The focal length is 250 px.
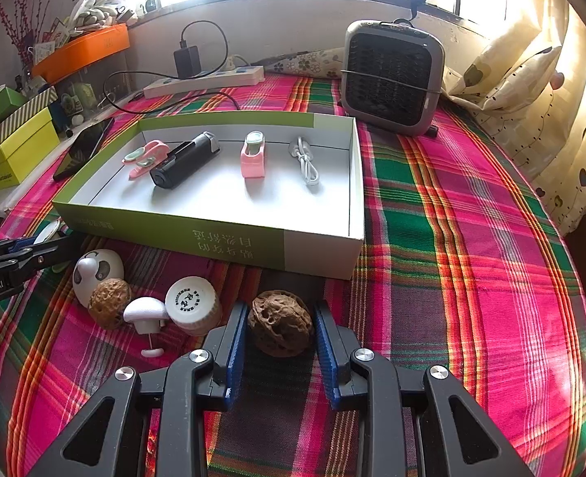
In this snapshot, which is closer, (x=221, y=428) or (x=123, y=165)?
(x=221, y=428)

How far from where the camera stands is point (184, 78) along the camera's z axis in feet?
1.315

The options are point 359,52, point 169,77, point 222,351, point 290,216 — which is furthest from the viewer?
point 169,77

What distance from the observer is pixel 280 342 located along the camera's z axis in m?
0.101

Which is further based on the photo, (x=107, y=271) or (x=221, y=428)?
(x=107, y=271)

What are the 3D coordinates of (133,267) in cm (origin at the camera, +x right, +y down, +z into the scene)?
(-10.7, 1.9, 14.4)

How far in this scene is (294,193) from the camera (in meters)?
0.187

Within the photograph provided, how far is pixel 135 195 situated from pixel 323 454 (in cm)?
23.3

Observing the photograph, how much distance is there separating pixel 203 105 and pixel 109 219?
0.274m

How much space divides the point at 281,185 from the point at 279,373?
5.37 inches

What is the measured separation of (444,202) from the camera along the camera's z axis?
18.8cm

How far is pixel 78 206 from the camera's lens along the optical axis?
0.133 metres

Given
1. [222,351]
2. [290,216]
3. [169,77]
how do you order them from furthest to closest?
[169,77], [290,216], [222,351]

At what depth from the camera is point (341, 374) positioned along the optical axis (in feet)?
0.236

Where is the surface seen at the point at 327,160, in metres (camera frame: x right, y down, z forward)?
(0.031, -0.068, 0.214)

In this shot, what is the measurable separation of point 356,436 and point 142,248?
173mm

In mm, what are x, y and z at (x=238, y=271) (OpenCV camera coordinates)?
(-32, 19, 144)

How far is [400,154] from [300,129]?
0.106 meters

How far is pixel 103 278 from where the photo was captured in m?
0.119

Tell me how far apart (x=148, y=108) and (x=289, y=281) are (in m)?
0.437

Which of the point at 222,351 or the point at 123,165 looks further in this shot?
the point at 123,165

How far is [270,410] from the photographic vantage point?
0.095 m

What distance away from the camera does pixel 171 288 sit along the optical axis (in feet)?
0.378
